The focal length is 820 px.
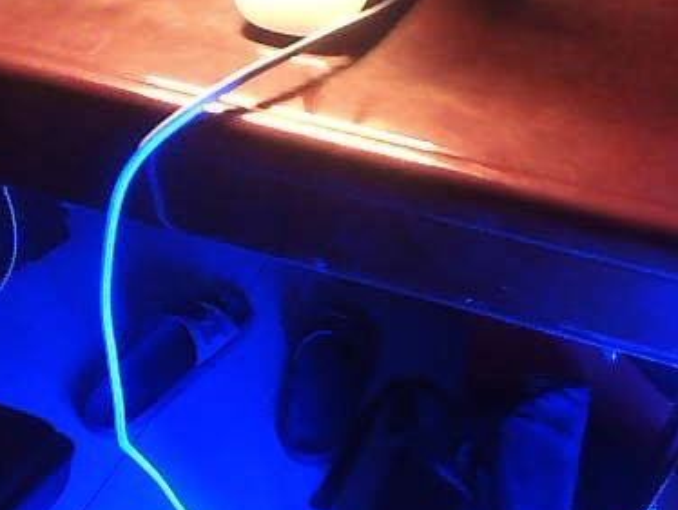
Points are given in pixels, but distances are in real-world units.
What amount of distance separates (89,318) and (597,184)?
43.74 inches

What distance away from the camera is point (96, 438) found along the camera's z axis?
115.6cm

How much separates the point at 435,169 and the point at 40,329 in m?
1.097

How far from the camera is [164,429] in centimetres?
116.4

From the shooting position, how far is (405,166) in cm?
29.6

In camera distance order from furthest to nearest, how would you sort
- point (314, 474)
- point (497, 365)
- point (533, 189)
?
point (314, 474) → point (497, 365) → point (533, 189)

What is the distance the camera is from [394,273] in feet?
1.052

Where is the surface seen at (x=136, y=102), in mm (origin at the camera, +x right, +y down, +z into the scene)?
(-75, -57, 327)

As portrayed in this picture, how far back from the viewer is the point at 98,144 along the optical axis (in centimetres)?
34.2

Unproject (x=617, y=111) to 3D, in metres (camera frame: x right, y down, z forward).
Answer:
(0.108, -0.056, 0.315)

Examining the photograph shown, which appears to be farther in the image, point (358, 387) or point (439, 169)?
point (358, 387)

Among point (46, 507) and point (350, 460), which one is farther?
point (350, 460)

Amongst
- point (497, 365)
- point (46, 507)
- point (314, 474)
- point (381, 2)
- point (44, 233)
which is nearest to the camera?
point (381, 2)

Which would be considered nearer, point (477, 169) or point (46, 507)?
point (477, 169)

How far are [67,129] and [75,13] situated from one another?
0.060 metres

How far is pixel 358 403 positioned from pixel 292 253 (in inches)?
33.59

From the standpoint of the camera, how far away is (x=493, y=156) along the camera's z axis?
295 mm

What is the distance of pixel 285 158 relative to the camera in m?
0.312

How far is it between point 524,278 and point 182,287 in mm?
1088

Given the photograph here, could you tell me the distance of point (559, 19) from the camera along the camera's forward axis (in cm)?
37.1

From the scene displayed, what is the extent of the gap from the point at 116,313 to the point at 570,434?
780 mm

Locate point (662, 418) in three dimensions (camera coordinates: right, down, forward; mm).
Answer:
(323, 163, 787)

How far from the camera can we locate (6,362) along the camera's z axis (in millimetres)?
1231
